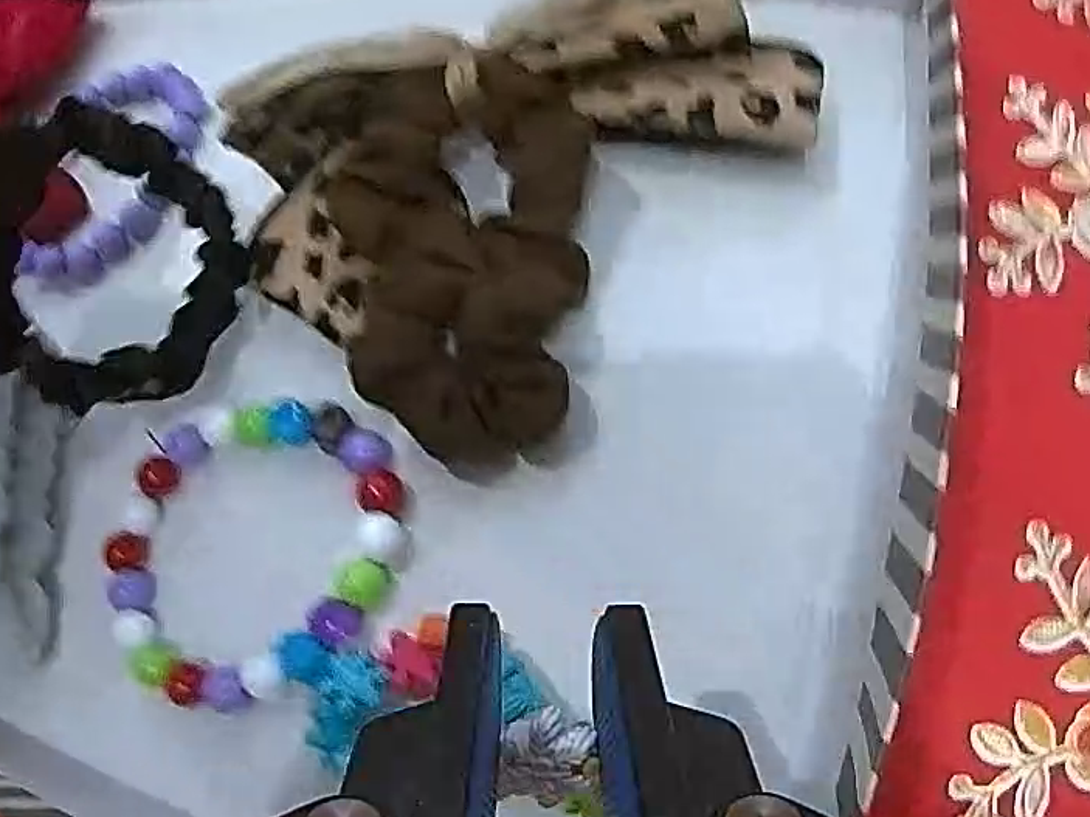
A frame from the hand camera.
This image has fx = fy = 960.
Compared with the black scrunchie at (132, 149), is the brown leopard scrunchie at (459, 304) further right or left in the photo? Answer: Right
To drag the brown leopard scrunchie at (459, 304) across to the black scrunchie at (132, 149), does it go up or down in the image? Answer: Up
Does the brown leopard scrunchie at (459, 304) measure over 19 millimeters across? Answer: Yep
